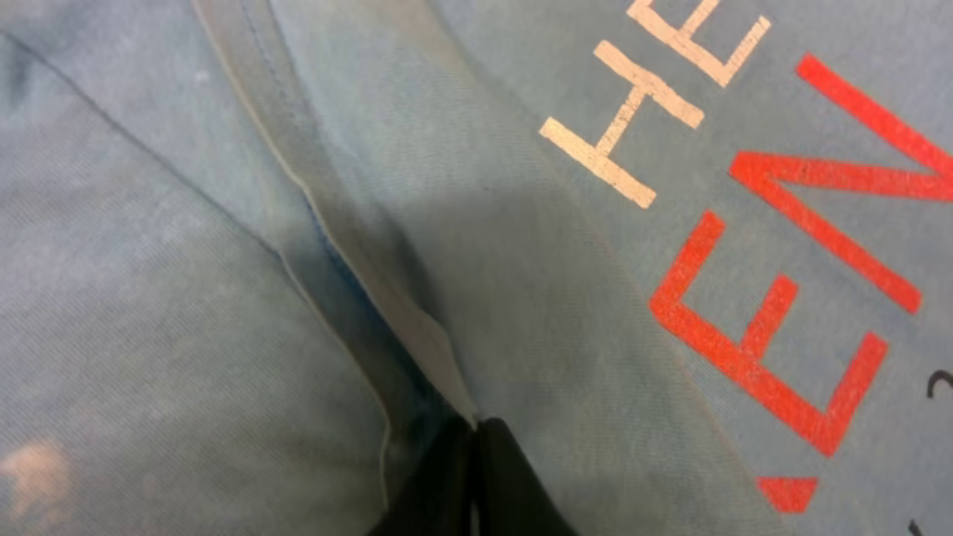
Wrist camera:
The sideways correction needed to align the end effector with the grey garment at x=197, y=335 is 2.4 inches to the left.
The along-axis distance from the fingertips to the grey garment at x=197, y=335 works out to 0.7 inches.
